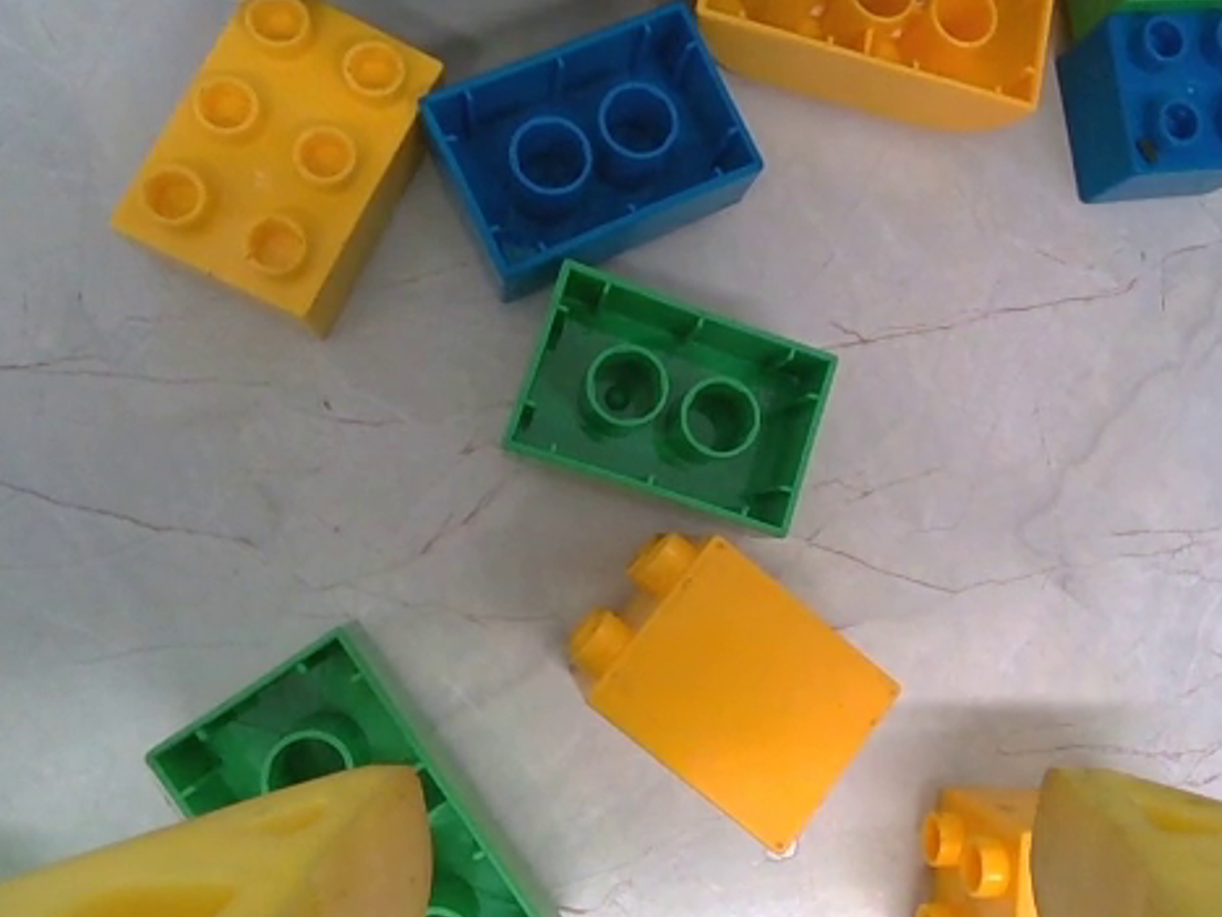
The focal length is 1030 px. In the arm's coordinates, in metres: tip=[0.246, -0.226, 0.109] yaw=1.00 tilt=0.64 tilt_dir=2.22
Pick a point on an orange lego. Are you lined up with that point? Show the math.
Orange lego: pixel (740, 683)
Spot straight below the gripper: (627, 735)
Gap right in the picture ≈ 0.017 m
Gap up in the picture ≈ 0.007 m
Picture right, in the arm's axes = (cos(yaw), sin(yaw)) = (cos(1.00), sin(1.00)) = (0.540, 0.841)
Picture up, in the arm's axes = (-sin(yaw), cos(yaw)) = (-0.841, 0.540)
Move = gap right × picture right + gap up × picture up = 0.017 × (0.540, 0.841) + 0.007 × (-0.841, 0.540) = (0.003, 0.018) m
Target = tip + move = (0.246, -0.226) + (0.003, 0.018) = (0.249, -0.208) m
Length of the move = √(0.003² + 0.018²) = 0.018 m
Lined up (within 0.02 m)? 0.018 < 0.02, so yes
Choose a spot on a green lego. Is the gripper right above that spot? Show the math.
Green lego: pixel (458, 858)
Spot straight below the gripper: (627, 735)
Gap right in the picture ≈ -0.023 m
Gap up in the picture ≈ -0.020 m
Picture right, in the arm's axes = (cos(yaw), sin(yaw)) = (cos(1.00), sin(1.00)) = (0.540, 0.841)
Picture up, in the arm's axes = (-sin(yaw), cos(yaw)) = (-0.841, 0.540)
Move = gap right × picture right + gap up × picture up = -0.023 × (0.540, 0.841) + (-0.020) × (-0.841, 0.540) = (0.004, -0.030) m
Target = tip + move = (0.246, -0.226) + (0.004, -0.030) = (0.250, -0.256) m
Length of the move = √(0.004² + (-0.030)²) = 0.030 m
Lined up (within 0.02 m)? 0.030 ≥ 0.02, so no
